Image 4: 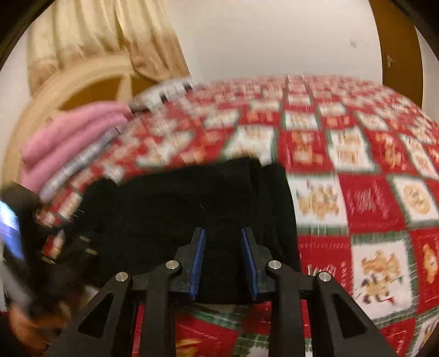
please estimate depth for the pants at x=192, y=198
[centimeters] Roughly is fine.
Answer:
~15 centimetres
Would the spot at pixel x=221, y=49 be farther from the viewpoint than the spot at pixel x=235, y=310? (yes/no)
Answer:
yes
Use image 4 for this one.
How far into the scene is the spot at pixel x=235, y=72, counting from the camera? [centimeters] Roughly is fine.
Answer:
~170 centimetres
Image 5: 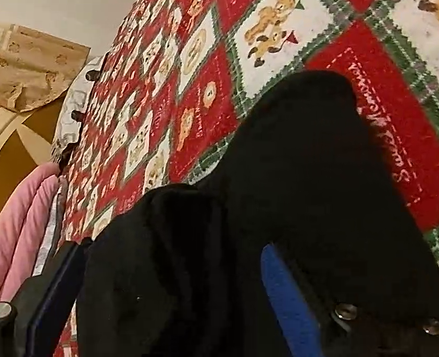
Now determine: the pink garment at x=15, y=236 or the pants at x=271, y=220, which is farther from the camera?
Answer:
the pink garment
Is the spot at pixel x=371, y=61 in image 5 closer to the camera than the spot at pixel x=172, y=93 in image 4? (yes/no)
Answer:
yes
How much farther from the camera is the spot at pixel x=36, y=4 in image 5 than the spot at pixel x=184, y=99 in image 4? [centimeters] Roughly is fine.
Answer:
107 centimetres
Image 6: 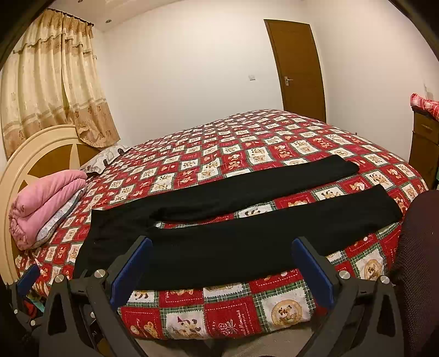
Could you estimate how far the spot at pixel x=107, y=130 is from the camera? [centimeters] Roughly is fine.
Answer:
~154 centimetres
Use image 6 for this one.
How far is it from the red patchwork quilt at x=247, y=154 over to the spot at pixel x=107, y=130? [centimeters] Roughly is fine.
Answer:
~176 centimetres
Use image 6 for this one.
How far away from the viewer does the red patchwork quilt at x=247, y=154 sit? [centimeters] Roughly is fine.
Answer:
~64 centimetres
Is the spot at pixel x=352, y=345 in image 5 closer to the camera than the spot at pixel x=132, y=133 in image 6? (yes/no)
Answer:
yes
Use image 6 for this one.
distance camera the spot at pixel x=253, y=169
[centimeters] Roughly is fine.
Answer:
~53 centimetres
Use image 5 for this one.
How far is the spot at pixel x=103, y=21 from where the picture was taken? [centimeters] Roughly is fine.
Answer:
~217 centimetres
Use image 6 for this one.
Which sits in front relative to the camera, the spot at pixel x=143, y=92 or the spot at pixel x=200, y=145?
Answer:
the spot at pixel x=200, y=145
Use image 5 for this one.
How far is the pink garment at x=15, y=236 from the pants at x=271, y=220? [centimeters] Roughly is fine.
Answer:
~99 centimetres
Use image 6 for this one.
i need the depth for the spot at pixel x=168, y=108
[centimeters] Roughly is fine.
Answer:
~215 centimetres
